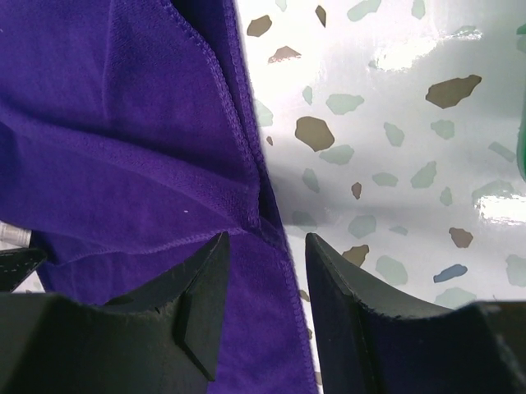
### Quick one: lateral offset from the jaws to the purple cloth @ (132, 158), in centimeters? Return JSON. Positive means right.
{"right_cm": -7.7}

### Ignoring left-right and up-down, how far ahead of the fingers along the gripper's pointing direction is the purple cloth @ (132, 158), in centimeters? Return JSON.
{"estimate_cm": 5.5}

